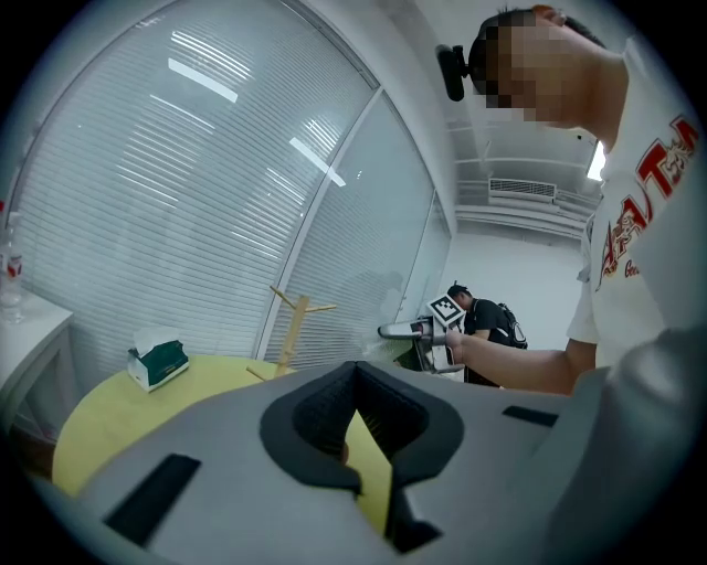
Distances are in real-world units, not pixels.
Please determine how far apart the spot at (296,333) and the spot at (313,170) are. 63.9 cm
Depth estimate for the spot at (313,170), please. 60.9 cm
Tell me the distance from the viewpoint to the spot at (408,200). 115.0 cm
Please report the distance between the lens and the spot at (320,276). 76.5 cm
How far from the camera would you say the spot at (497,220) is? 177.3 cm
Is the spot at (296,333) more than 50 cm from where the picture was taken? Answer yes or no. no
